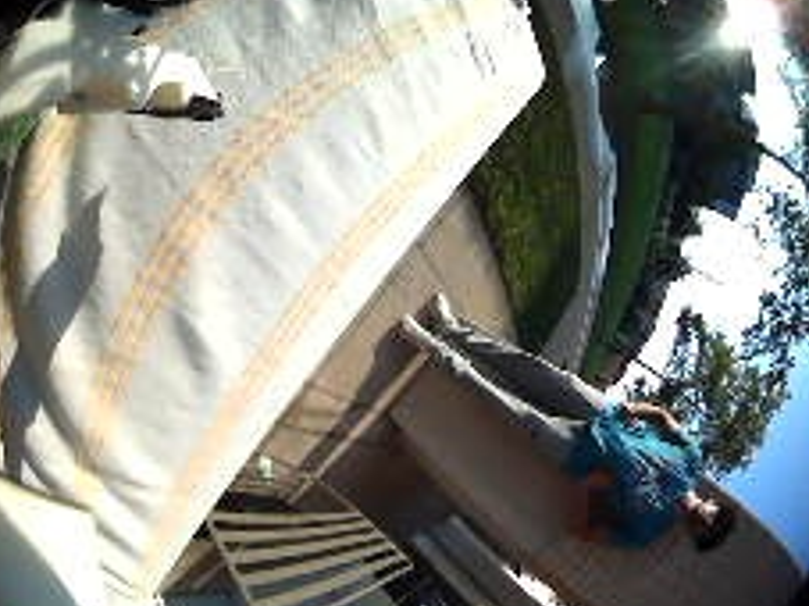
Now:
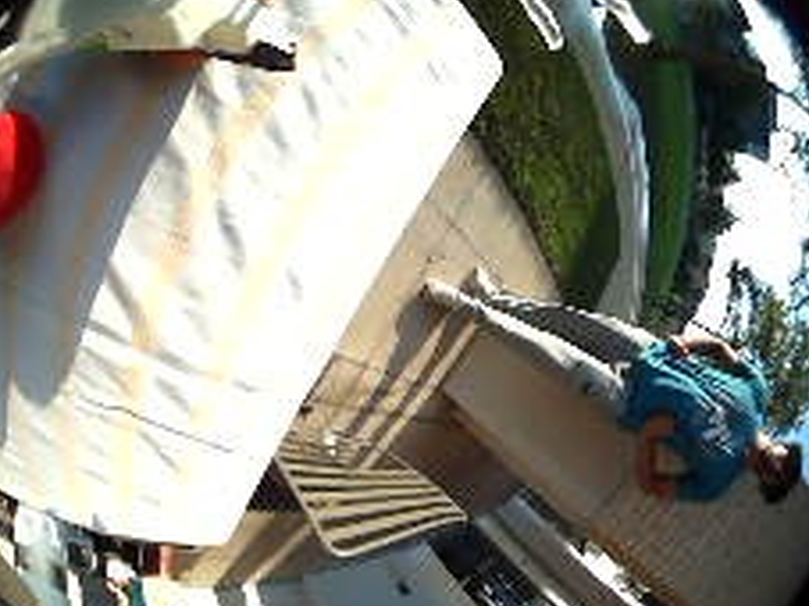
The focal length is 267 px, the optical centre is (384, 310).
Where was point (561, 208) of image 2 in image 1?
[528, 242]
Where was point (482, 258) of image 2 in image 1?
[445, 283]
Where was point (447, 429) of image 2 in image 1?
[390, 454]
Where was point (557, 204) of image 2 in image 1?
[525, 238]
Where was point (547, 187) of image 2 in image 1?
[518, 220]
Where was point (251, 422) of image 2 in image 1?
[155, 515]
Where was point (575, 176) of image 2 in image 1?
[546, 212]
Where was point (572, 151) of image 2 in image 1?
[547, 188]
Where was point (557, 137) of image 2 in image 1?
[536, 172]
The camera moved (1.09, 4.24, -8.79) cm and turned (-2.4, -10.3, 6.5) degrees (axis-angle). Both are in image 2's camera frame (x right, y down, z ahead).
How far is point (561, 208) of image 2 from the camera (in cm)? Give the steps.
Same point in image 1: (528, 242)
Lens distortion: too large to triangulate
Estimated depth ≈ 163.2 cm
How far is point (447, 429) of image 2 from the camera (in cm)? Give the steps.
Same point in image 1: (390, 454)
Lens distortion: too large to triangulate
Estimated depth ≈ 203.1 cm
